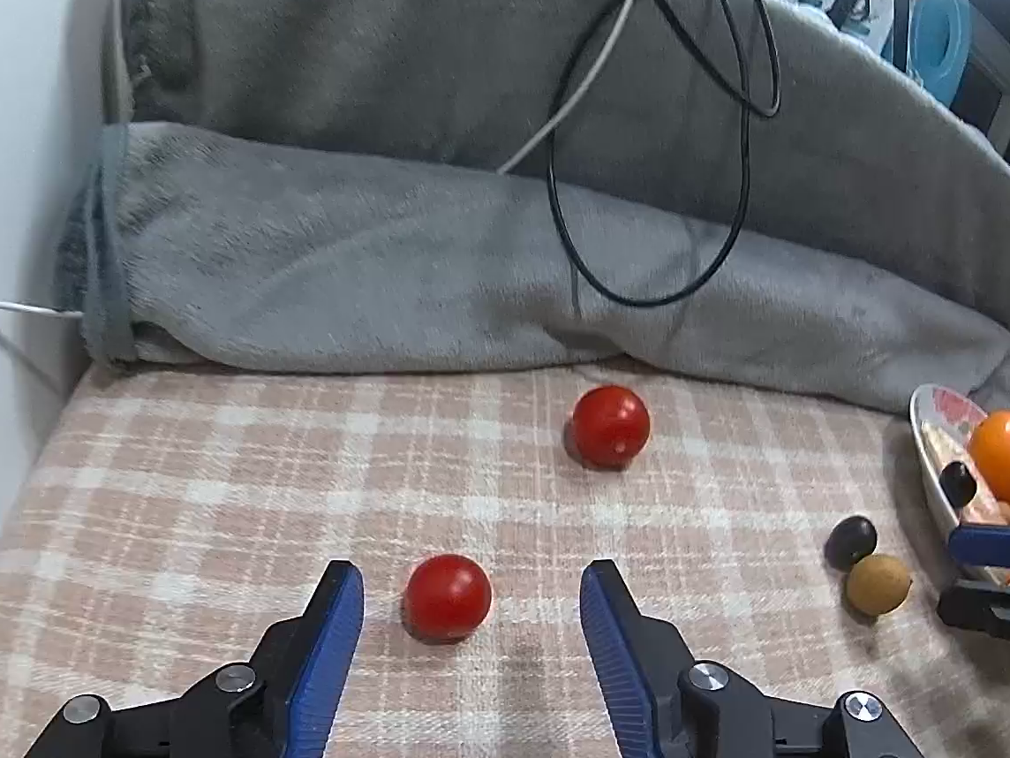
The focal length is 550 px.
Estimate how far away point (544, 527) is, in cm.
19.2
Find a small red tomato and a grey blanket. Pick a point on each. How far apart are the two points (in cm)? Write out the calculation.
Small red tomato: at (607, 418), depth ≈ 20.5 cm
Grey blanket: at (396, 35), depth ≈ 18.7 cm
Gap in the image plane ≈ 18.6 cm
Depth gap = 20.5 − 18.7 = 1.8 cm
Total distance = √(gap in the image plane² + depth gap²) = √(18.6² + 1.8²) = 18.7 cm
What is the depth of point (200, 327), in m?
0.198
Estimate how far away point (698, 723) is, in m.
0.068
